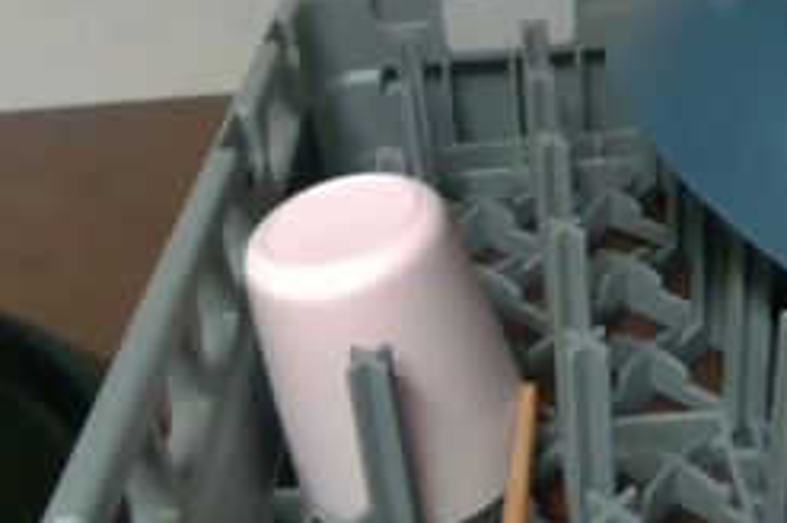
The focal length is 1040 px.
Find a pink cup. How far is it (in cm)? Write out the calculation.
Pixel: (358, 263)
Edges: (272, 385), (499, 325)
Apparent size = √((499 - 272)² + (385 - 325)²) = 235 px
Real size ≈ 6.4 cm
Distance from the camera = focal length · real size / apparent size = 1040 · 6.4 / 235 = 28.3 cm
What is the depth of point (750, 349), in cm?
31.4
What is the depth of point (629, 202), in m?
0.445
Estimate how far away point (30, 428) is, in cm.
37.1
